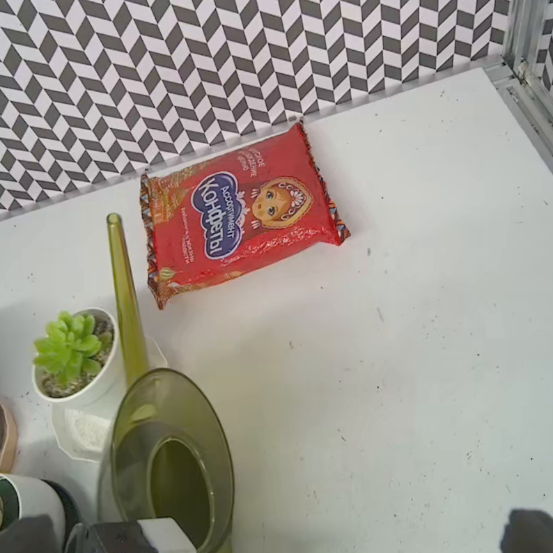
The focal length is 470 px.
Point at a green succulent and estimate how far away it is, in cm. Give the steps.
Location: (71, 352)
Endpoints: (48, 323), (95, 375)
Span in pixels = sqrt((95 - 48)**2 + (375 - 323)**2) = 70 px
Actual span ~ 6.7 cm
Distance from the camera = focal length * actual span / span in pixels = 470 * 6.7 / 70 = 45.0 cm
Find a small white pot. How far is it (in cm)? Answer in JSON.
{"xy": [38, 499], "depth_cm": 41.2}
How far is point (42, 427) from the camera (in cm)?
50.2
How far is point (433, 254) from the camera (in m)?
0.500
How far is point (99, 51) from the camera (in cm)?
57.7
